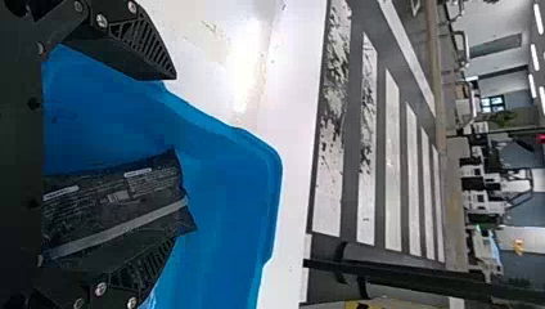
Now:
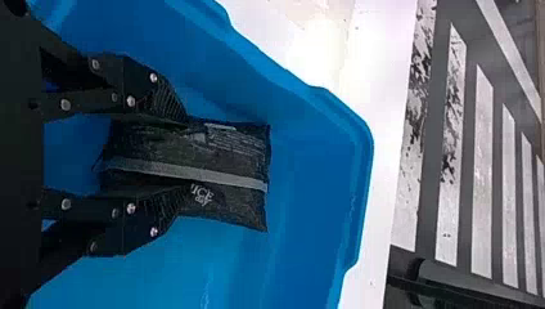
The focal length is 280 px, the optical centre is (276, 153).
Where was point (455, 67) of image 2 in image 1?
[368, 71]
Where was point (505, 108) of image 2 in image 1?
[408, 106]
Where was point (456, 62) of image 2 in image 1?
[369, 66]
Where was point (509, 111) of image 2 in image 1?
[411, 108]
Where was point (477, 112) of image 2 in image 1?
[387, 111]
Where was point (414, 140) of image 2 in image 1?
[336, 137]
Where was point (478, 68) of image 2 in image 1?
[387, 72]
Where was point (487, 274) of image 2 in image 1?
[398, 248]
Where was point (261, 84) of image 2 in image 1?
[191, 128]
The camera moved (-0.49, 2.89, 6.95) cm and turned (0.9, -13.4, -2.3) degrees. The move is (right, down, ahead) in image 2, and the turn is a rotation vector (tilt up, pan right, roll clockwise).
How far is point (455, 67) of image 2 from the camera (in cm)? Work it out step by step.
Match in image 1: (368, 71)
Lens distortion: small
Corrected for the turn = (368, 71) rotated by (-0.9, 13.4, 2.3) degrees = (451, 72)
Parallax in y = 72 - 67 = 5 px, too small to triangulate
Depth by eye ≈ 272.6 cm
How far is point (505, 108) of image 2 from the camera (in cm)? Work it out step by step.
Match in image 1: (408, 106)
Lens distortion: small
Corrected for the turn = (408, 106) rotated by (-0.9, 13.4, 2.3) degrees = (501, 111)
Parallax in x = 501 - 505 = -4 px, too small to triangulate
Depth by eye ≈ 373.8 cm
